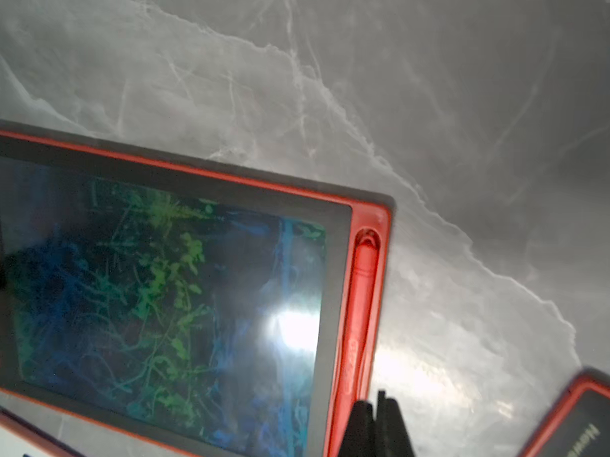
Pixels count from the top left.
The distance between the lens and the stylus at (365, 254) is 0.134 metres.
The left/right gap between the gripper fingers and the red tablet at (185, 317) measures 0.081 metres to the left.
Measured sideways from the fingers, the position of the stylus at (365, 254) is 0.003 metres to the right.
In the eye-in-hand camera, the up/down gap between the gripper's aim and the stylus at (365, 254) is 0.020 metres up.
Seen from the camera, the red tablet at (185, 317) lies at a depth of 0.158 metres.
